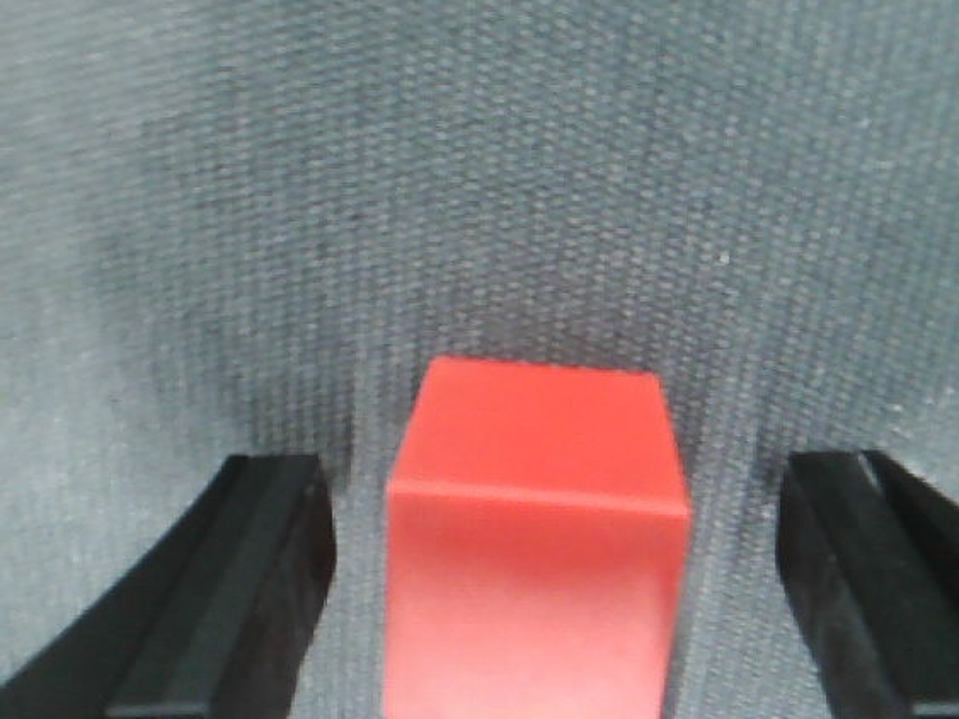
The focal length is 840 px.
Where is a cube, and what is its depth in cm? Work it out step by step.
Location: (537, 549)
Endpoints: (386, 537), (688, 542)
Size in the image = √((688 - 386)² + (542 - 537)²) = 302 px
Physical size ≈ 3.4 cm
Distance from the camera = focal length × physical size / size in the image = 840 × 3.4 / 302 = 9.5 cm
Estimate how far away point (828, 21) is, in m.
0.107
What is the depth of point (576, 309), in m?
0.121
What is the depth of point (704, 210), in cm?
11.5
